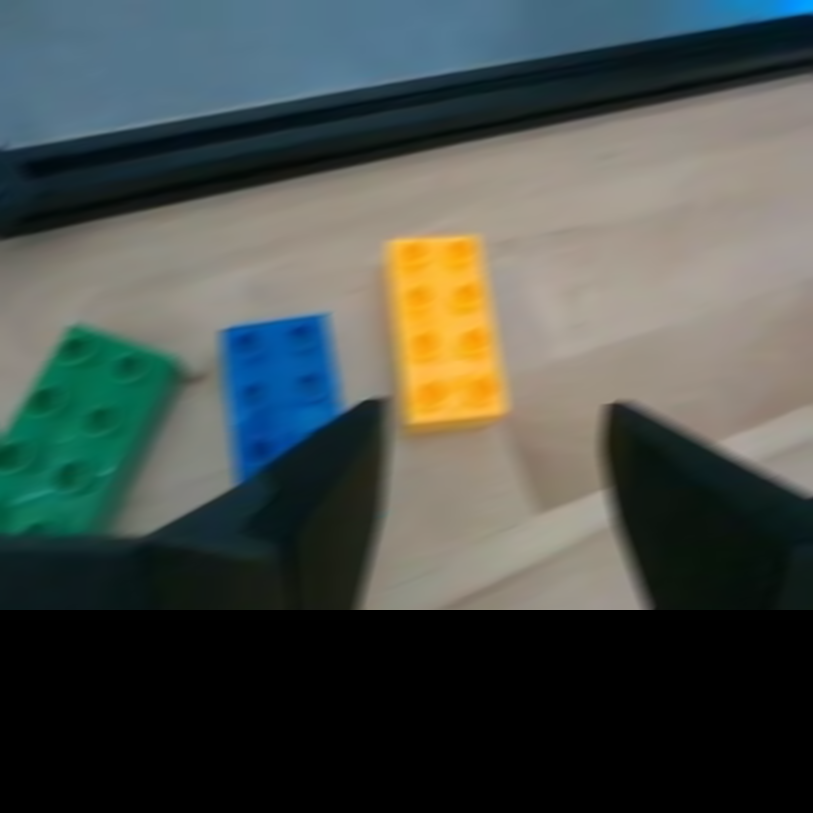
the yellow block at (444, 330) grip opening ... 32 millimeters
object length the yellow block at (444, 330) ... 65 millimeters
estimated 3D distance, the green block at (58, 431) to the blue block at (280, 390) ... 61 millimeters
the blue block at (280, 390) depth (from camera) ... 173 millimeters
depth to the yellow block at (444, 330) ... 192 millimeters
